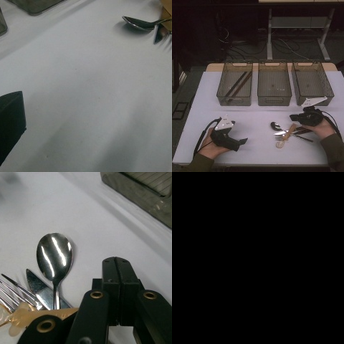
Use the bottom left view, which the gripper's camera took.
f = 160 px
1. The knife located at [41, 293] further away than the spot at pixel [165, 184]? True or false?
true
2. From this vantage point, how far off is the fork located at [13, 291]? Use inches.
6.3 inches
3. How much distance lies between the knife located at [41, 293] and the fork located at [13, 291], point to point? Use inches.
1.3 inches
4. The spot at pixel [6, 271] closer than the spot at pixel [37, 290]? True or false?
false
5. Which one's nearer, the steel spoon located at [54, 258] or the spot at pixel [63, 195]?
the steel spoon located at [54, 258]
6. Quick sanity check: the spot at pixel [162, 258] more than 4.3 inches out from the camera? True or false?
true
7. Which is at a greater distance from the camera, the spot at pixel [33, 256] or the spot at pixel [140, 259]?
the spot at pixel [33, 256]
